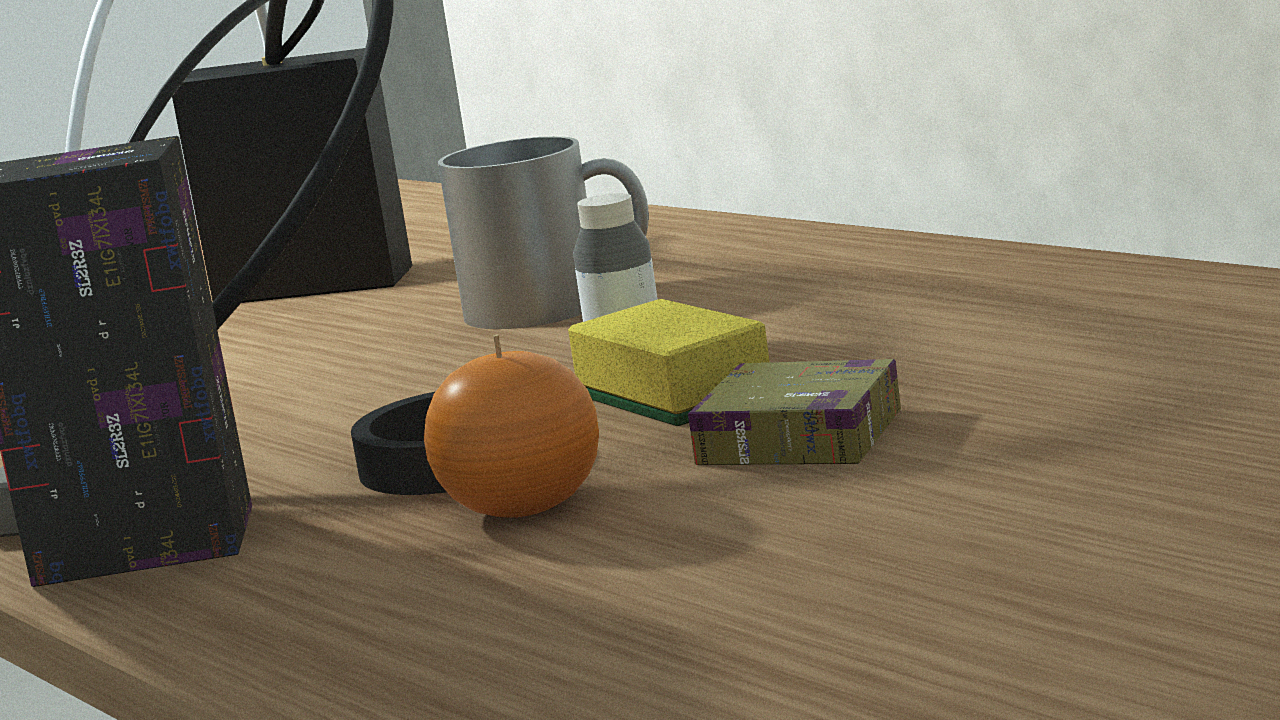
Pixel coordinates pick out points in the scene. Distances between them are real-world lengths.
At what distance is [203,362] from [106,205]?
82 millimetres

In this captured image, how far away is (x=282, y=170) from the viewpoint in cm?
144.8

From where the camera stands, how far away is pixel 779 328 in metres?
1.225

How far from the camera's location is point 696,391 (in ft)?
3.531

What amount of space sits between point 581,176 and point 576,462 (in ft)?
1.300

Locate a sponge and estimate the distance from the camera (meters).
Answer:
(662, 356), 1.067 meters

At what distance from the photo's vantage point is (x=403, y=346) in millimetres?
1304

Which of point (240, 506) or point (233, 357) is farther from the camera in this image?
point (233, 357)

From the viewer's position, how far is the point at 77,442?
37.81 inches

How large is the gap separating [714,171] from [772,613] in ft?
2.970

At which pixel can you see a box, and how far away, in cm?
(795, 413), 98.6 cm

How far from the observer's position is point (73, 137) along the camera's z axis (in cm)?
111.9

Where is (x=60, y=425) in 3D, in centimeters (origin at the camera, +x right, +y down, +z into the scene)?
(-25.7, 2.9, 95.8)

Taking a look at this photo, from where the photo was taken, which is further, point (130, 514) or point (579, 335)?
point (579, 335)

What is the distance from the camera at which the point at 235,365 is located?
1317 millimetres

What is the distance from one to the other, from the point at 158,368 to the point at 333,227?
509 mm

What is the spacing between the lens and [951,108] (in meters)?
1.491

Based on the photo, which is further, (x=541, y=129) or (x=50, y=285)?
(x=541, y=129)

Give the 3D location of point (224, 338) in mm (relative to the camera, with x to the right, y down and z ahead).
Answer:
(-267, -14, 1388)
